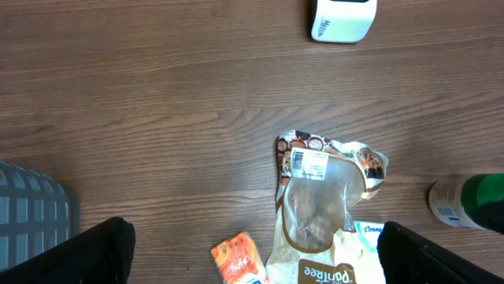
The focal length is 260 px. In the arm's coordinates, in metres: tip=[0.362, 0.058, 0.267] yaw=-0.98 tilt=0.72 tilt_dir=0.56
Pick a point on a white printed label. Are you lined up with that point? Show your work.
White printed label: at (309, 160)
Where the gripper would land, going straight down: (246, 217)
Error right in the picture ≈ 0.078 m
Error up in the picture ≈ 0.072 m
Picture right, in the arm's axes = (cos(yaw), sin(yaw)) = (cos(-0.98), sin(-0.98)) = (0.557, -0.830)
Picture up, in the arm's axes = (-sin(yaw), cos(yaw)) = (0.830, 0.557)
Move = error right × picture right + error up × picture up = 0.078 × (0.557, -0.830) + 0.072 × (0.830, 0.557) = (0.103, -0.025) m
New position = tip + move = (0.362, 0.058) + (0.103, -0.025) = (0.465, 0.033) m
Length of the move = √(0.103² + (-0.025)²) = 0.106 m
Lined up (within 0.02 m)? 0.106 ≥ 0.02, so no
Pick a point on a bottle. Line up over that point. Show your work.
Bottle: at (466, 197)
Where the gripper would land, going straight down: (246, 217)
Error right in the picture ≈ 0.262 m
Error up in the picture ≈ 0.025 m
Picture right, in the arm's axes = (cos(yaw), sin(yaw)) = (cos(-0.98), sin(-0.98)) = (0.557, -0.830)
Picture up, in the arm's axes = (-sin(yaw), cos(yaw)) = (0.830, 0.557)
Move = error right × picture right + error up × picture up = 0.262 × (0.557, -0.830) + 0.025 × (0.830, 0.557) = (0.167, -0.204) m
New position = tip + move = (0.362, 0.058) + (0.167, -0.204) = (0.529, -0.146) m
Length of the move = √(0.167² + (-0.204)²) = 0.264 m
Already lined up (within 0.02 m)? 0.264 ≥ 0.02, so no
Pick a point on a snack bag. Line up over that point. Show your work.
Snack bag: at (331, 174)
Where the gripper would land, going straight down: (246, 217)
Error right in the picture ≈ 0.104 m
Error up in the picture ≈ 0.052 m
Picture right, in the arm's axes = (cos(yaw), sin(yaw)) = (cos(-0.98), sin(-0.98)) = (0.557, -0.830)
Picture up, in the arm's axes = (-sin(yaw), cos(yaw)) = (0.830, 0.557)
Move = error right × picture right + error up × picture up = 0.104 × (0.557, -0.830) + 0.052 × (0.830, 0.557) = (0.101, -0.057) m
New position = tip + move = (0.362, 0.058) + (0.101, -0.057) = (0.463, 0.001) m
Length of the move = √(0.101² + (-0.057)²) = 0.116 m
Already lined up (within 0.02 m)? 0.116 ≥ 0.02, so no
